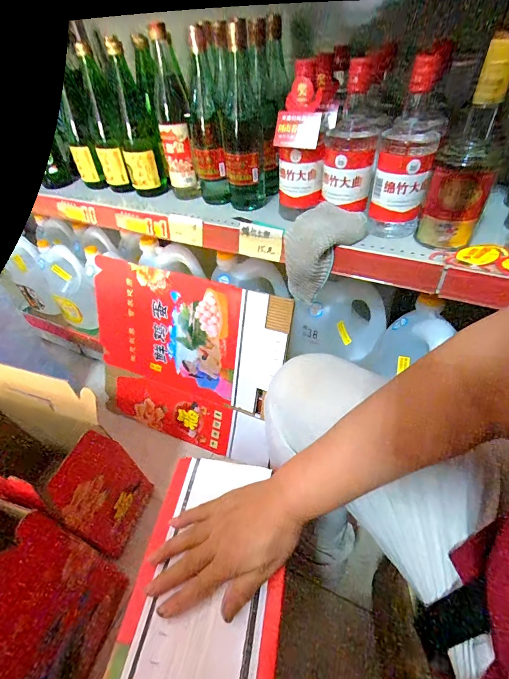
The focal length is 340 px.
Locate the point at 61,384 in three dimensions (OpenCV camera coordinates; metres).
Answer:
(-0.318, 0.074, 0.557)

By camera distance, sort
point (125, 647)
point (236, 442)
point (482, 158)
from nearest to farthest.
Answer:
point (125, 647), point (482, 158), point (236, 442)

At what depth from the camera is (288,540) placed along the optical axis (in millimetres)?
326

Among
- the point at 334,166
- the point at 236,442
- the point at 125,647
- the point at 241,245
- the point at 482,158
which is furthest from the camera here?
the point at 236,442

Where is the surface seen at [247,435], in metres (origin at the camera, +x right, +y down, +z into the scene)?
(-0.016, 0.228, 0.802)

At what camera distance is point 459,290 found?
0.46 meters

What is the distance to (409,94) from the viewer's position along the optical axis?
0.49 meters

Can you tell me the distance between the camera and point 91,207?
0.69m

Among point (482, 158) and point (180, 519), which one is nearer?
point (180, 519)

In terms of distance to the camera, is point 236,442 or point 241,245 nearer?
point 241,245

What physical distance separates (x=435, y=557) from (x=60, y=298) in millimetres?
1003

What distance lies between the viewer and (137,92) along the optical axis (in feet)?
2.02

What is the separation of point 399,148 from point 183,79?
1.257 ft

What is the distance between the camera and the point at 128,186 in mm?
750

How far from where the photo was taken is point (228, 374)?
773mm

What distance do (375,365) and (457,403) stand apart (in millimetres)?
323

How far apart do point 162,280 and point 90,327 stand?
1.306 ft

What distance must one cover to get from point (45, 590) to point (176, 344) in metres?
0.49

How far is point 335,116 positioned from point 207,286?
1.240 ft

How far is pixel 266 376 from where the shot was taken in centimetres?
73.9

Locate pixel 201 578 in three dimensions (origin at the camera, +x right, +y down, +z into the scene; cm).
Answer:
(-5.3, 24.0, 34.0)

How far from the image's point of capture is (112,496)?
63.1cm
